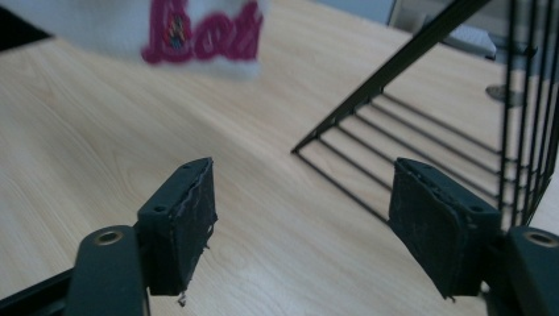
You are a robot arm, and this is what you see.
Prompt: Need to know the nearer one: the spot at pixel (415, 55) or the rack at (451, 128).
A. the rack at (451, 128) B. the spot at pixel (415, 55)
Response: B

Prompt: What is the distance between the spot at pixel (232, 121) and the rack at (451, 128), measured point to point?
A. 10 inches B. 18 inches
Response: A

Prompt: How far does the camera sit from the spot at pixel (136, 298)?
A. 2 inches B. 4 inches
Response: A

